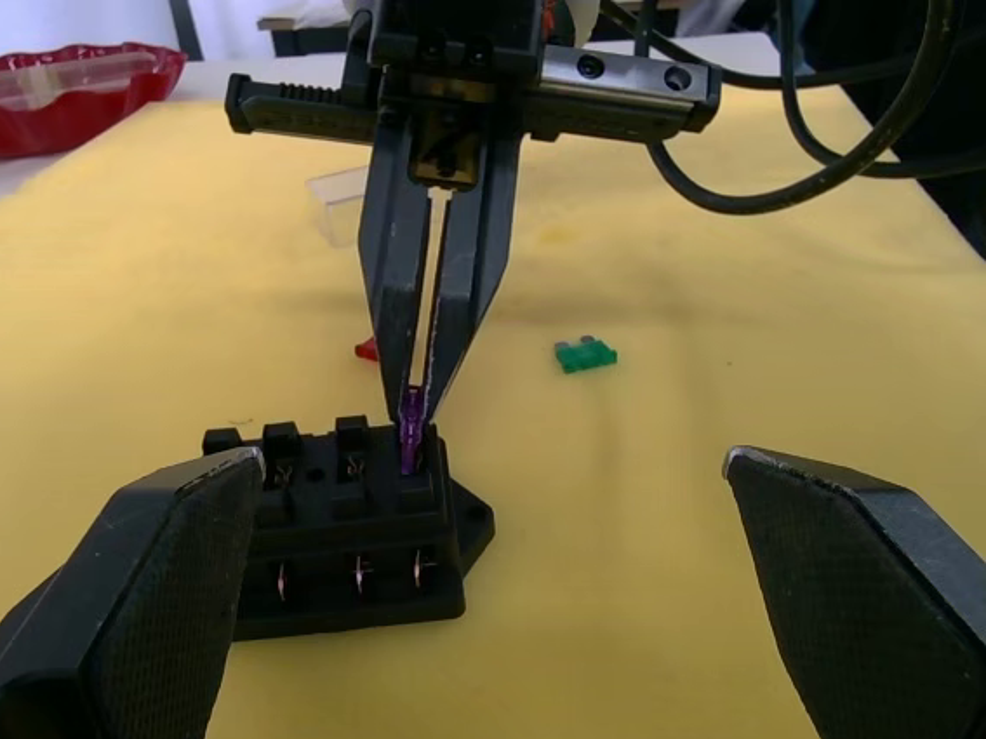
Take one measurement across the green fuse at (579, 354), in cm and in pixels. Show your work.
True size ~ 1.9 cm
Edges: (557, 359), (612, 347)
Size in pixels = sqrt((612 - 557)**2 + (359 - 347)**2) = 56 px
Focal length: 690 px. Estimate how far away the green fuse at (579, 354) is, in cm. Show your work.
Depth = focal length * true size / size in pixels = 690 * 1.9 / 56 = 23.4 cm
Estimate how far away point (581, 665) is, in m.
0.14
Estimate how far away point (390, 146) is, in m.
0.17
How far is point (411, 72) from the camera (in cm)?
15.7
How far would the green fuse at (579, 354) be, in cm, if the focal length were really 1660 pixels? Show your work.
Depth = focal length * true size / size in pixels = 1660 * 1.9 / 56 = 56.3 cm
